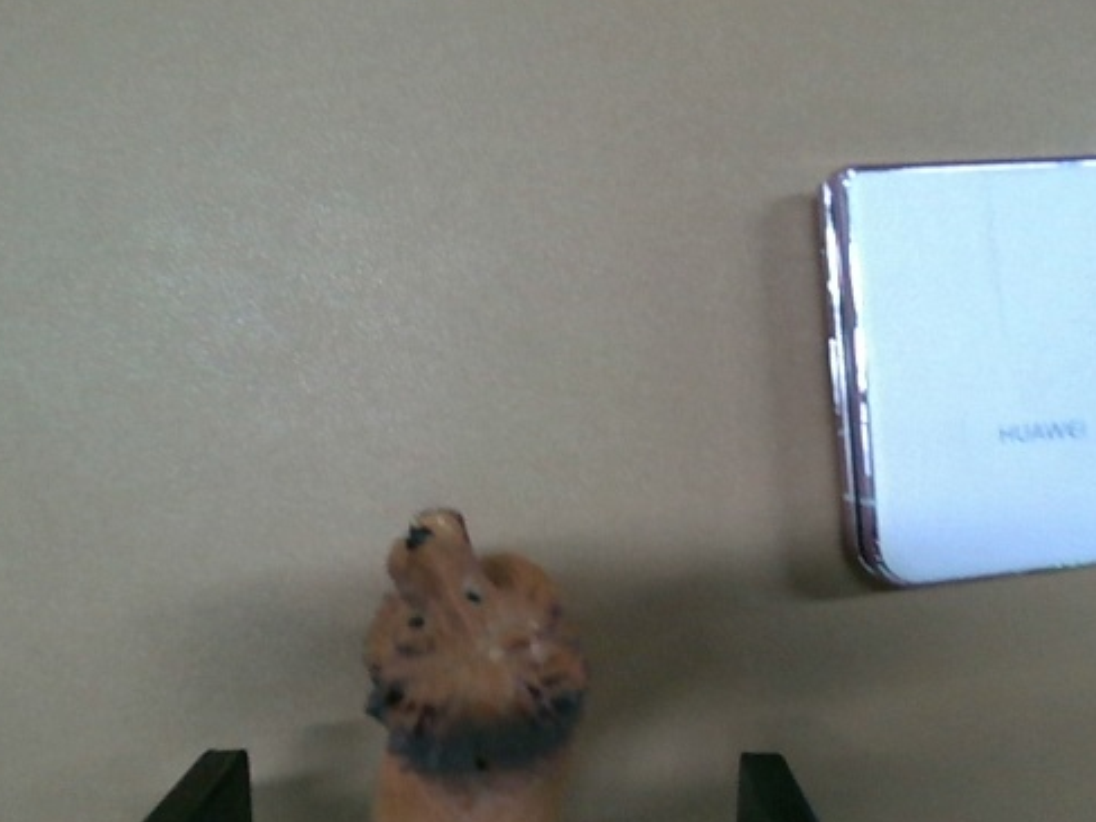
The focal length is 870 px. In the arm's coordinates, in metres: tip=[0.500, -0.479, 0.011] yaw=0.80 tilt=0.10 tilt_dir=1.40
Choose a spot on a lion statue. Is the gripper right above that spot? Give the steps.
Lion statue: at (472, 744)
Spot straight below the gripper: (495, 776)
Error right in the image: about -0.004 m
Error up in the image: about 0.024 m
Image right, in the arm's axes = (cos(yaw), sin(yaw)) = (cos(0.80), sin(0.80)) = (0.697, 0.717)
Image up, in the arm's axes = (-sin(yaw), cos(yaw)) = (-0.717, 0.697)
Move = error right * image right + error up * image up = -0.004 * (0.697, 0.717) + 0.024 * (-0.717, 0.697) = (-0.020, 0.014) m
Goal = tip + move = (0.500, -0.479) + (-0.020, 0.014) = (0.480, -0.465) m
Distance to move = sqrt((-0.020)^2 + 0.014^2) = 0.024 m
Lined up (within 0.02 m)? 0.024 >= 0.02, so no
